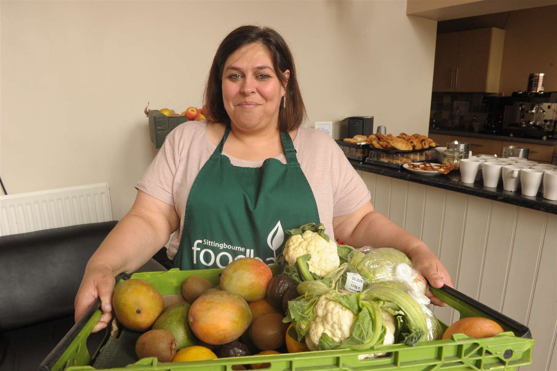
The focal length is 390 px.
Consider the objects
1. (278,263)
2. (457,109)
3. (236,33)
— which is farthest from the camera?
(457,109)

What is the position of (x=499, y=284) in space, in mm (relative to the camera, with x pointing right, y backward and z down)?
(1089, -1933, 490)

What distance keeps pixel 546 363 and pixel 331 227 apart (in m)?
1.36

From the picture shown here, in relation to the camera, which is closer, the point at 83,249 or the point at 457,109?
the point at 83,249

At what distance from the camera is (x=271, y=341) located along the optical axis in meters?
0.61

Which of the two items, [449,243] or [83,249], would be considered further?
[449,243]

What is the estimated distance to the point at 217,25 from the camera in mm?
2443

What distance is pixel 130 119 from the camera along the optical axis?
227cm

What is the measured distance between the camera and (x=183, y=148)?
3.84ft

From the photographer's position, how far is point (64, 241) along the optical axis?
1803 mm

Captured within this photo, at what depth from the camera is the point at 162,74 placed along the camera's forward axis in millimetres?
2312

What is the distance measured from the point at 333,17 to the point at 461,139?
2635 mm

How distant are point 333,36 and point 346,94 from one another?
44 cm

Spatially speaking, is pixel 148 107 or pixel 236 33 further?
pixel 148 107

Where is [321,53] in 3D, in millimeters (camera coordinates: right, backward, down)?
(316, -2887, -969)

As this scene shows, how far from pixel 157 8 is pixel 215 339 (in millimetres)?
2145

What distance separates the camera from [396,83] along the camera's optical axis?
11.0 feet

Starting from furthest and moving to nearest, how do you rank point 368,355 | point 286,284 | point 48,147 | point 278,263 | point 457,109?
point 457,109, point 48,147, point 278,263, point 286,284, point 368,355

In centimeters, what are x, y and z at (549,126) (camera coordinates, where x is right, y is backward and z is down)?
(288, -416, -63)

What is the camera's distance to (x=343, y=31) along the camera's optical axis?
2.95m

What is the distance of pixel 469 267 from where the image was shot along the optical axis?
81.5 inches

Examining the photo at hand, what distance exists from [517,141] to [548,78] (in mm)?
1091

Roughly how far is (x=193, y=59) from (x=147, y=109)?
0.43 meters
